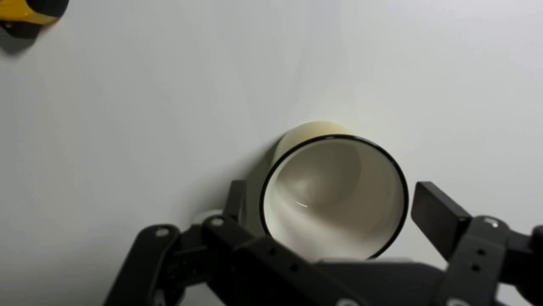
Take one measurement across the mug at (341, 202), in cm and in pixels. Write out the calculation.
Physical size ≈ 9.2 cm
Edges: (272, 166), (399, 232)
Size in the image = √((399 - 272)² + (232 - 166)²) = 143 px
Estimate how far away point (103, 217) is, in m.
0.30
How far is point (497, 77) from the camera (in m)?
0.26
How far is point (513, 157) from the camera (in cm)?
27.5
